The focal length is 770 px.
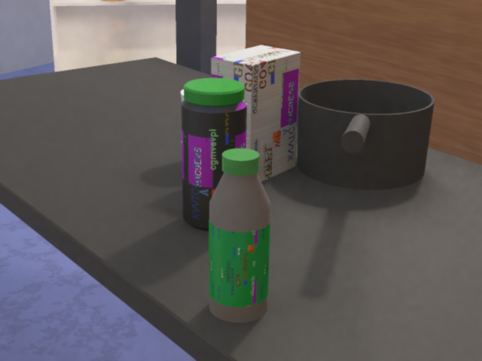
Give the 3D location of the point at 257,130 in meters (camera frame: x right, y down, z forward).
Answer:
(0.020, -0.059, 0.919)

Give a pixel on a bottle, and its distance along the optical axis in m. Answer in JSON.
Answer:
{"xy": [239, 240], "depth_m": 0.623}

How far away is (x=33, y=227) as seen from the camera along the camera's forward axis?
0.88 meters

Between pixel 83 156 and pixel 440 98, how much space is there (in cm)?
65.6

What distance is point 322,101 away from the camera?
104.7cm

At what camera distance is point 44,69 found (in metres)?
4.39

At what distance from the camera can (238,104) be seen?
0.78 metres

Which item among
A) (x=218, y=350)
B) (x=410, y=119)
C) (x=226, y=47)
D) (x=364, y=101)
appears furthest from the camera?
(x=226, y=47)

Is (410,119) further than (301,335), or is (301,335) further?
(410,119)

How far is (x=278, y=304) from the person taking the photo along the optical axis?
68.0cm

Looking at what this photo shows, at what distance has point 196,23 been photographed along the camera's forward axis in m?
2.28

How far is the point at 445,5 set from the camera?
130.5 cm

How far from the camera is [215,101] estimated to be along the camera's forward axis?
762mm

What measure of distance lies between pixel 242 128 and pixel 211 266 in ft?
0.62

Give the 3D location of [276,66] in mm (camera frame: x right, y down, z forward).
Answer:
(42, -135, 917)

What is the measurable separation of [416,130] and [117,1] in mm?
1898

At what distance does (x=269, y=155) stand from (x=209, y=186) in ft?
0.58
